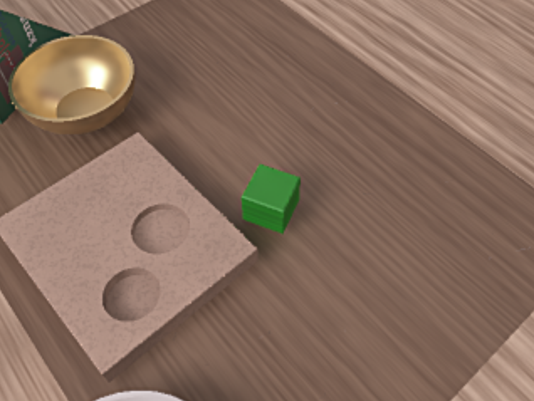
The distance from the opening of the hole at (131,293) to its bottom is 1 cm.
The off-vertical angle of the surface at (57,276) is 90°.
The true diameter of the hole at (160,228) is 4 cm.
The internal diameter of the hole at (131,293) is 3 cm.
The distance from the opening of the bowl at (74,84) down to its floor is 3 cm.
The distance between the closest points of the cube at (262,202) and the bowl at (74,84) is 11 cm.
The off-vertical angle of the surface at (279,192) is 89°.
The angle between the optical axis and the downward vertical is 33°.
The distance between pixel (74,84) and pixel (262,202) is 19 cm.
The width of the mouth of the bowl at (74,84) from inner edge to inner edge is 8 cm.
